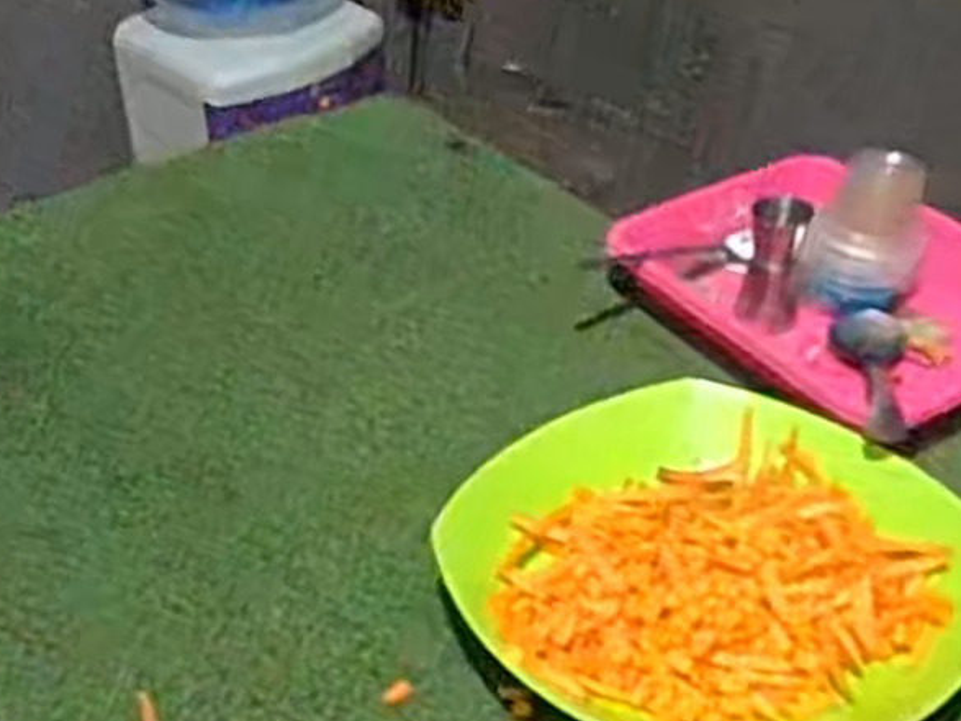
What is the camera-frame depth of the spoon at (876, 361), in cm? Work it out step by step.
Opposite edges: (871, 308), (871, 442)
Physical size across the line of sight ≈ 6.9 cm
Size in pixels = 442 − 308 = 134 px
Focal length ≈ 1260 px
Distance from the camera = focal length × physical size / size in pixels = 1260 × 6.9 / 134 = 64.9 cm
